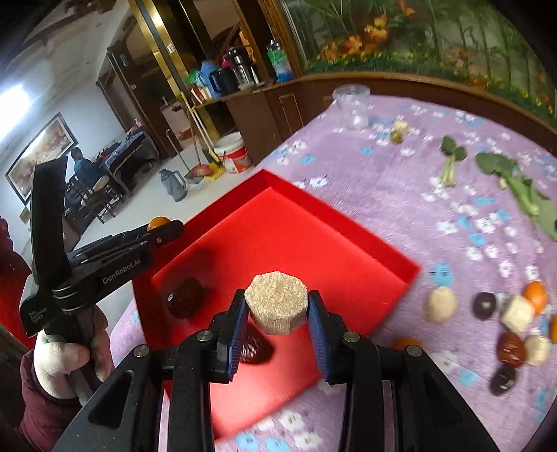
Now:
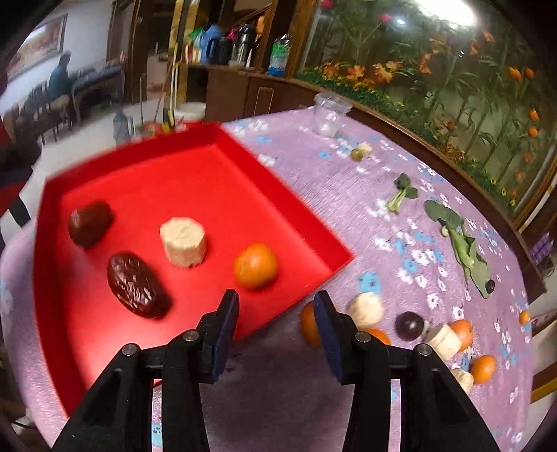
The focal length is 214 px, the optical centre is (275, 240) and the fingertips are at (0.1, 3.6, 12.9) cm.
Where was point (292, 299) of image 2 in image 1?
[376, 321]
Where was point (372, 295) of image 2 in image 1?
[444, 288]
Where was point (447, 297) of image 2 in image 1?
[519, 259]
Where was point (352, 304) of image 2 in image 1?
[427, 303]
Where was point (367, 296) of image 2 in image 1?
[439, 290]
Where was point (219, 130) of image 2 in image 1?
[267, 174]
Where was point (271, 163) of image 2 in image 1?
[323, 183]
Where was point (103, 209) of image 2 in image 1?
[193, 284]
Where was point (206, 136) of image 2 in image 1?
[258, 183]
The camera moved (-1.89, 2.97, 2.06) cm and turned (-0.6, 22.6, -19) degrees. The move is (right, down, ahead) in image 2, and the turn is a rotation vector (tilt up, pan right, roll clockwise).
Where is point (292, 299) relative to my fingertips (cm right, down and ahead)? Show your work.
Match in image 1: (376, 321)
Lens distortion: too large to triangulate
Depth by eye ≈ 16.0 cm
Right of the camera ≈ 1.3 cm
Down from the camera ≈ 4.6 cm
From the fingertips = (right, down, depth) - fingertips = (1.3, 4.6, 16.0) - (0.1, 3.6, 12.9) = (1.2, 1.0, 3.1) cm
Between the fingers? no
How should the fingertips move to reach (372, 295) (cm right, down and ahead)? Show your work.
Match in image 1: (444, 288)
Lens distortion: too large to triangulate
Depth by eye ≈ 16.0 cm
Right of the camera ≈ 8.1 cm
Down from the camera ≈ 4.6 cm
From the fingertips = (right, down, depth) - fingertips = (8.1, 4.6, 16.0) - (0.1, 3.6, 12.9) = (8.0, 1.0, 3.1) cm
Between the fingers? no
